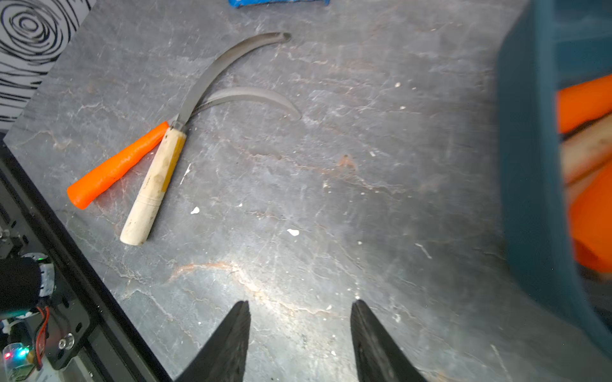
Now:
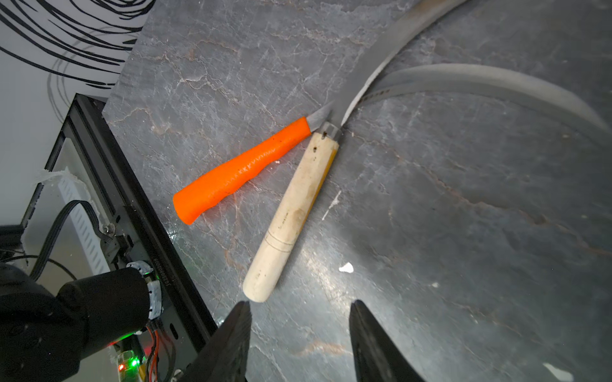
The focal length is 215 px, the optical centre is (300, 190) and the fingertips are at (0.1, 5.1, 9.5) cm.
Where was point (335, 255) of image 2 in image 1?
[188, 204]
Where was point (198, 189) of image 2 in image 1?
[89, 179]
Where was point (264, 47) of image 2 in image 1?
[143, 82]
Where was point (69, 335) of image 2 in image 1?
out of view
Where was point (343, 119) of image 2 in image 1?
[187, 119]
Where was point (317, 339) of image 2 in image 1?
[179, 265]
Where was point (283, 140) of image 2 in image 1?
[151, 137]
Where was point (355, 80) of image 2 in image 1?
[192, 96]
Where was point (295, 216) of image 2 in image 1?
[155, 179]
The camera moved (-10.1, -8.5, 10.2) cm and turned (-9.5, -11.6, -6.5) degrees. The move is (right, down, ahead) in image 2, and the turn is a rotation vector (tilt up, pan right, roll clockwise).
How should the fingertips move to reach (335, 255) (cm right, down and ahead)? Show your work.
Match in image 1: (188, 204)
Lens distortion: small
With the camera's turn undone = (188, 204) rotated by (9.5, 11.6, 6.5) degrees = (239, 159)
Disparity in x = 239 − 335 = -96 px
Pixels from centre = 239 − 300 = -61 px
Depth = (focal length × move right − pixels from centre × move ahead) ÷ disparity = (215 × (-10.1) − (-61) × 10.2) ÷ (-96) = (-2171.5 − (-622.2)) ÷ (-96) = -1549.3 ÷ (-96) = 16.1 cm
Right of the camera ≈ 2.6 cm
Down from the camera ≈ 4.5 cm
From the fingertips = (right, down, depth) − fingertips = (2.6, 4.5, 16.1) − (0.1, 5.1, 9.5) = (2.5, -0.6, 6.6) cm
Between the fingers? no
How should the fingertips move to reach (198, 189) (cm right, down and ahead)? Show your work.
Match in image 1: (89, 179)
Lens distortion: small
With the camera's turn undone = (89, 179) rotated by (9.5, 11.6, 6.5) degrees = (161, 128)
Disparity in y = 128 − 189 = -61 px
Pixels from centre = 128 − 190 = -62 px
Depth = (focal length × move down − pixels from centre × move ahead) ÷ disparity = (215 × (-8.5) − (-62) × 10.2) ÷ (-61) = (-1827.5 − (-632.4)) ÷ (-61) = -1195.1 ÷ (-61) = 19.6 cm
Right of the camera = (x − centre x) × depth ÷ focal length = (198 − 300) × 19.6 ÷ 215 = -9.3 cm
Down from the camera = (y − centre y) × depth ÷ focal length = (189 − 190) × 19.6 ÷ 215 = -0.1 cm
From the fingertips = (right, down, depth) − fingertips = (-9.3, -0.1, 19.6) − (0.1, 5.1, 9.5) = (-9.4, -5.2, 10.1) cm
Between the fingers? no
